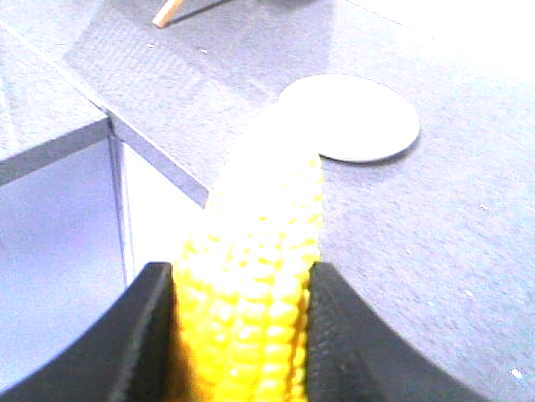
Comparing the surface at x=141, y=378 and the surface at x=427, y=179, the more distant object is the surface at x=427, y=179.
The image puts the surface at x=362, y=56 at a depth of 37.4 in.
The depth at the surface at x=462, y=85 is 35.5 in.
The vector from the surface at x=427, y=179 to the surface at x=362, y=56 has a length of 12.7 in.
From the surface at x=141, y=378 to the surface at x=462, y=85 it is 36.3 in.
